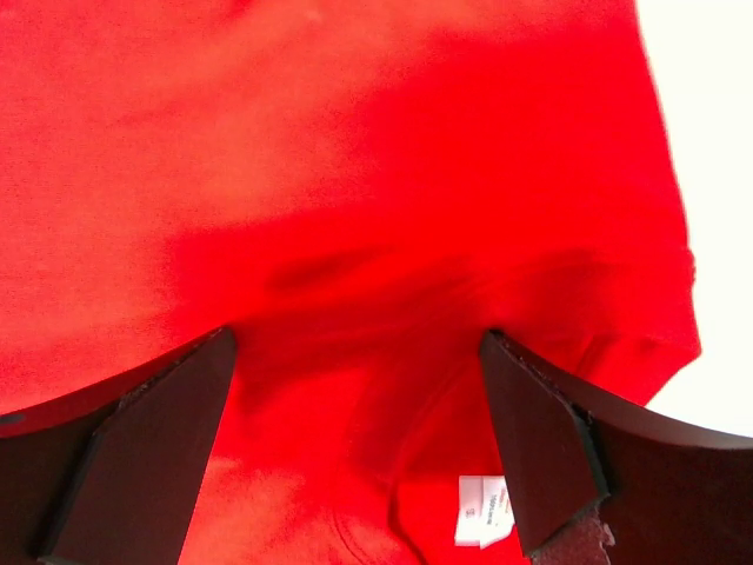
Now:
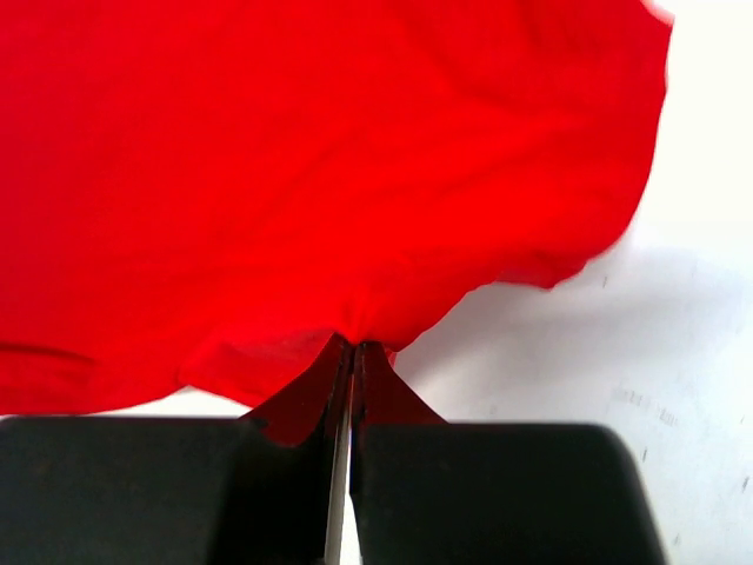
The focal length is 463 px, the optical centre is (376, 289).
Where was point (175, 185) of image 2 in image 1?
out of view
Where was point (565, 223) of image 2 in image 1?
out of view
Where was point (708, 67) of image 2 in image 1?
out of view
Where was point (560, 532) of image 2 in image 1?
on the gripper
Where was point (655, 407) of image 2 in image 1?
out of view
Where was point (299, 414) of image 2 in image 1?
on the gripper
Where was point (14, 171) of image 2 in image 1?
out of view
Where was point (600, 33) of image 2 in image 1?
out of view
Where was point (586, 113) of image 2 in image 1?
out of view
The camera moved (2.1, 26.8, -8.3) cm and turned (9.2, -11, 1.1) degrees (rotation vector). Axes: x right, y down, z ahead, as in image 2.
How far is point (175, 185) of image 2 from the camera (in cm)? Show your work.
Same point in image 1: out of view, so can't triangulate
Estimated depth ≈ 26.8 cm
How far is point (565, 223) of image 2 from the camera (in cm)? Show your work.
Same point in image 1: out of view, so can't triangulate
Estimated depth ≈ 21.8 cm
